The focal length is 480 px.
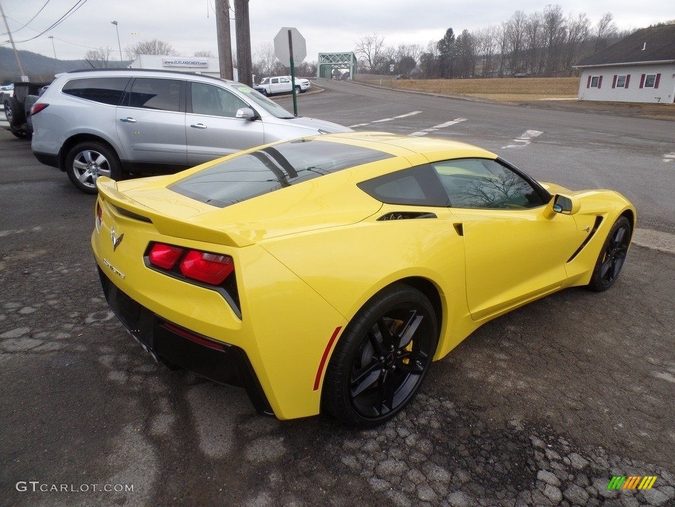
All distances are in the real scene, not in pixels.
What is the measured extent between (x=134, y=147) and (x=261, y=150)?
14.5 feet

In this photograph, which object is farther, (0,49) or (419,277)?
(0,49)

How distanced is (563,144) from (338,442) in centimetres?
1301

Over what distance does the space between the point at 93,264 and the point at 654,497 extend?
14.9 ft

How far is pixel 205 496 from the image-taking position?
2.04 meters

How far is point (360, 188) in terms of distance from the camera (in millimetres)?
2529

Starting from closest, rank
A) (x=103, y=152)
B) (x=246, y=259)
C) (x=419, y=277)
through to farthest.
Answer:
(x=246, y=259)
(x=419, y=277)
(x=103, y=152)

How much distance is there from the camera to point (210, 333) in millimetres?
2020

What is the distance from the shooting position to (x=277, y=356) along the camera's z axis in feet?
6.59

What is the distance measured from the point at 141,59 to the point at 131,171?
136ft

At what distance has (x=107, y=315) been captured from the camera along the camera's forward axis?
355cm

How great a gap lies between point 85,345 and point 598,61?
158ft

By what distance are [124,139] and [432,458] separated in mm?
6354

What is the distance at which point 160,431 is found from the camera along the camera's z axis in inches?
94.6

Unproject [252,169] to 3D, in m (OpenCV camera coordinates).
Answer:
(-0.52, -0.51, 2.95)

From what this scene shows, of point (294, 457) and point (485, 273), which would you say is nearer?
point (294, 457)

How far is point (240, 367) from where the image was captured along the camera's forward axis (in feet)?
6.65

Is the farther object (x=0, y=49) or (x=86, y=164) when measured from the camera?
(x=0, y=49)

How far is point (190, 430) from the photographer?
2420 millimetres

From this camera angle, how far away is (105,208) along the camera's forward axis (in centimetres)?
269

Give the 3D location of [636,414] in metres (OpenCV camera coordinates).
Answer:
(1.64, 0.88, 2.63)

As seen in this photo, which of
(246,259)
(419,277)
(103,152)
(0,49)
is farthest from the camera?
(0,49)

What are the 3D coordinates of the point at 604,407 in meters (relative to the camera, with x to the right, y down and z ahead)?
(1.49, 0.86, 2.68)
